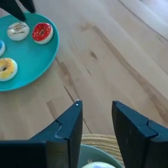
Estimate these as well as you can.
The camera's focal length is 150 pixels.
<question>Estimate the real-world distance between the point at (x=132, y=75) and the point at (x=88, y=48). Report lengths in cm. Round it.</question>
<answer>11 cm</answer>
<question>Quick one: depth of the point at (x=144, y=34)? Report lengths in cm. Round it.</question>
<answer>33 cm</answer>
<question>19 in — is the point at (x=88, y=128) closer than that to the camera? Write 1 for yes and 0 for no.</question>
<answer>1</answer>
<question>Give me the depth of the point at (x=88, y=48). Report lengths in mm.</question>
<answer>326 mm</answer>
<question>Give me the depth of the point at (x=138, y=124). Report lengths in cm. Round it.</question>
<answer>7 cm</answer>
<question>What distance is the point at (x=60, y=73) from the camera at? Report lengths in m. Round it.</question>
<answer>0.31 m</answer>
